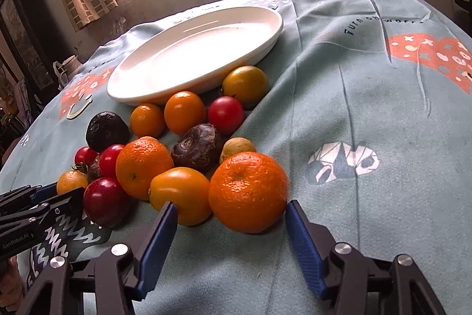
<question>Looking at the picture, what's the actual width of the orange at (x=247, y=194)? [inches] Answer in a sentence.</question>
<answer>The real-world width of the orange at (x=247, y=194) is close to 1.7 in.</answer>
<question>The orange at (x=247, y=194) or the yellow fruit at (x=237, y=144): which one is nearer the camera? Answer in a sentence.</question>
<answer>Depth-wise, of the orange at (x=247, y=194) and the yellow fruit at (x=237, y=144), the nearer is the orange.</answer>
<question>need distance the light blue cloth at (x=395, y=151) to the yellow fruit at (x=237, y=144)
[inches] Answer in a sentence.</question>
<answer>The light blue cloth at (x=395, y=151) and the yellow fruit at (x=237, y=144) are 4.2 in apart.</answer>
